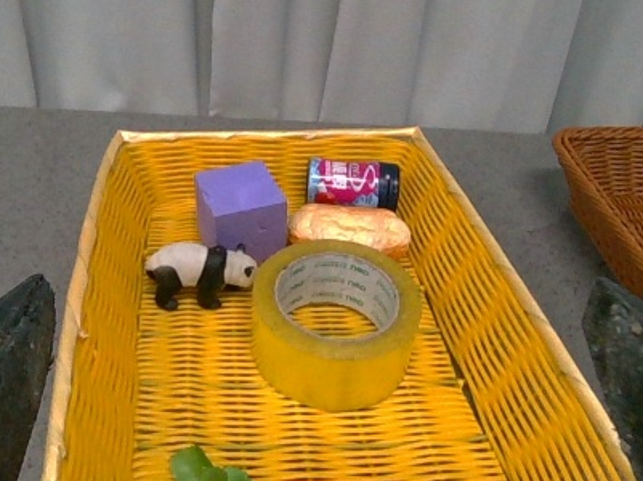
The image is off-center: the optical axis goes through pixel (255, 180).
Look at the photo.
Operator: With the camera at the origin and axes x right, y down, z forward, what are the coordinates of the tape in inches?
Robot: (1.7, 4.5, 15.0)
